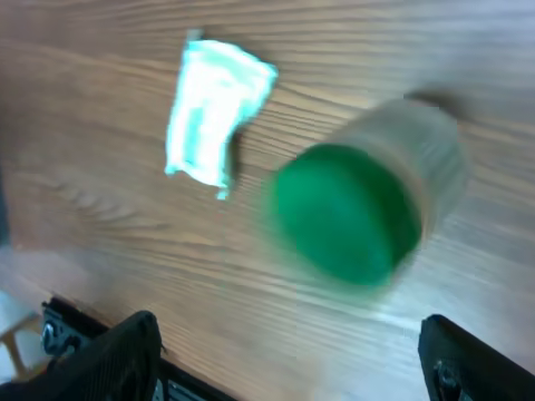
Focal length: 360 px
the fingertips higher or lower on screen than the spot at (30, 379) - Higher
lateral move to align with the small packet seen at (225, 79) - Left 54 mm
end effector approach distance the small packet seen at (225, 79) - 222 mm
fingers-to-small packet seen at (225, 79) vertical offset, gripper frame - Up 39 mm
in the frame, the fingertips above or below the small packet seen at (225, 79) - Below
